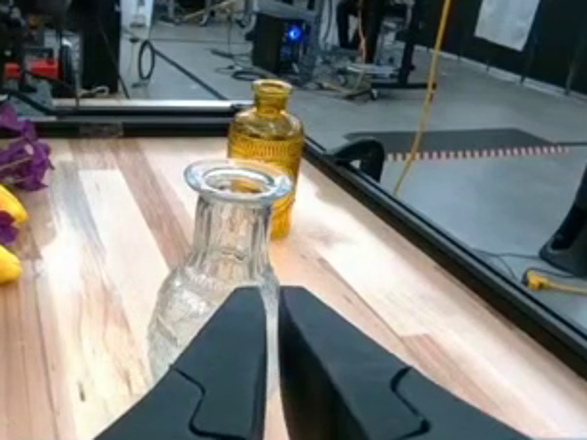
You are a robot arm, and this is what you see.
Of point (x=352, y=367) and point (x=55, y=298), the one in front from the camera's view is point (x=352, y=367).
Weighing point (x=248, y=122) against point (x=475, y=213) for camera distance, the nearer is point (x=248, y=122).
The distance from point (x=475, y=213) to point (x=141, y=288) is 2840 millimeters.
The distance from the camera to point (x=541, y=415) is 376 millimeters.
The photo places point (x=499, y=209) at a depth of 3184 millimeters.
